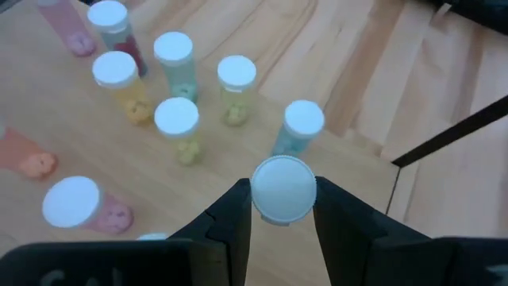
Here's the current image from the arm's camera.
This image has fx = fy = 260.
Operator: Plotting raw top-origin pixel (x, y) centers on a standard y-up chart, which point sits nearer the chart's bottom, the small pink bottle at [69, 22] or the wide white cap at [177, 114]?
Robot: the small pink bottle
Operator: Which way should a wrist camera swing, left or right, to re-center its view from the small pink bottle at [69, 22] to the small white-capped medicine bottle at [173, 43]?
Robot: right
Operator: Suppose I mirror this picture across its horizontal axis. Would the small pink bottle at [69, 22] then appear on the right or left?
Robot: left
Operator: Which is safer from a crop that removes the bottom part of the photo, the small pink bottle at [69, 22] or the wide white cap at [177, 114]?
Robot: the small pink bottle
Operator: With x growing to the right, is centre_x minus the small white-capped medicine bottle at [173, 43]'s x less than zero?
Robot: no
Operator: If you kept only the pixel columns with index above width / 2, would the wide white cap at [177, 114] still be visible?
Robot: no
